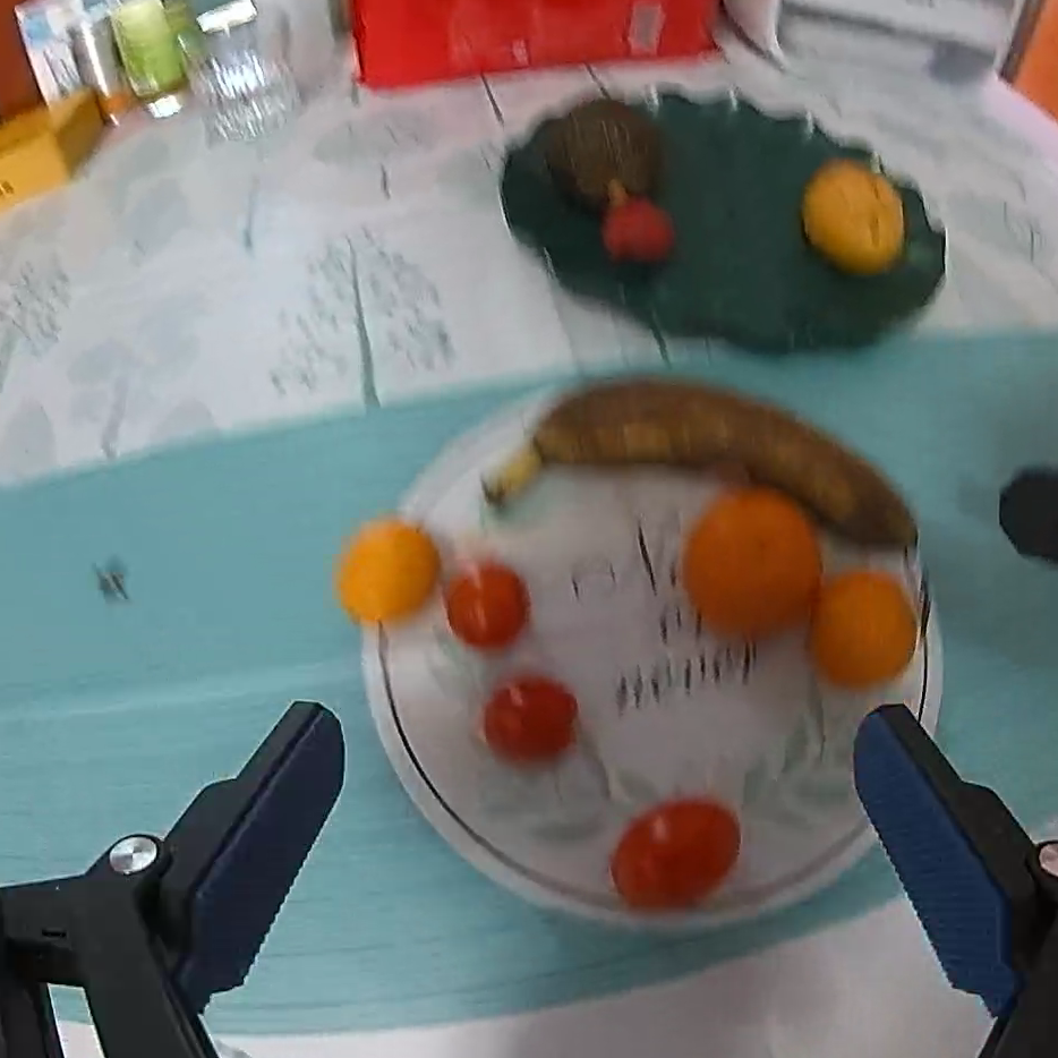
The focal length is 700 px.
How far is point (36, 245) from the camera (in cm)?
34.4
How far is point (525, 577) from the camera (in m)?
0.239
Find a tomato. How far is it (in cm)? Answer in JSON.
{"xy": [680, 847], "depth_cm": 17.2}
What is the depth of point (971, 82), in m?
0.495
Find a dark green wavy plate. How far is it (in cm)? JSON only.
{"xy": [742, 275], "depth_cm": 32.1}
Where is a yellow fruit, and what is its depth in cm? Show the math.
Position in the image: (390, 561)
Edge pixels: (360, 622), (413, 525)
Size in the image = √((413 - 360)² + (622 - 525)²) = 111 px
Real size ≈ 3.5 cm
Depth = focal length · real size / size in the image = 700 · 3.5 / 111 = 22.1 cm
